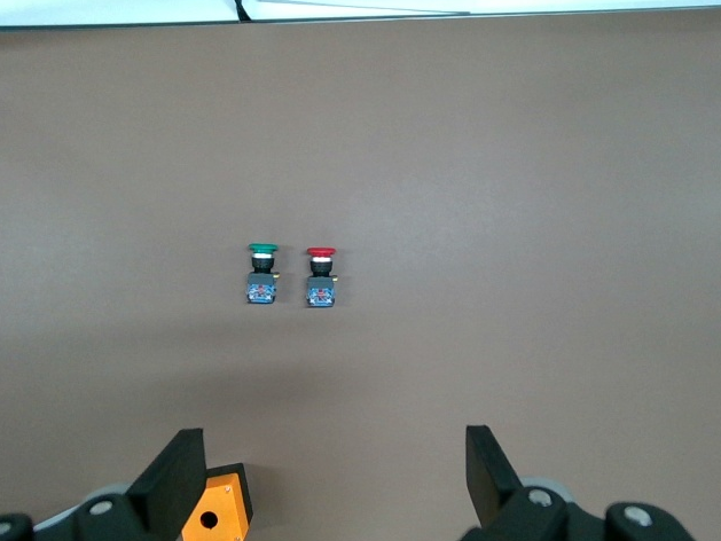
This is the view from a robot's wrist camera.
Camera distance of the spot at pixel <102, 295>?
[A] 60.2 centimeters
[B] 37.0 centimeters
A
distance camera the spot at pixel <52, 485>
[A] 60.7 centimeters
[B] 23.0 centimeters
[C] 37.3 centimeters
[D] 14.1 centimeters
A
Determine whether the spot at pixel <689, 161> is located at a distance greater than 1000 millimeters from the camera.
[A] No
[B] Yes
A
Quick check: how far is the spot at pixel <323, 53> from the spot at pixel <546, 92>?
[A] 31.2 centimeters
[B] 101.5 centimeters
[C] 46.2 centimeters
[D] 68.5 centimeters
A
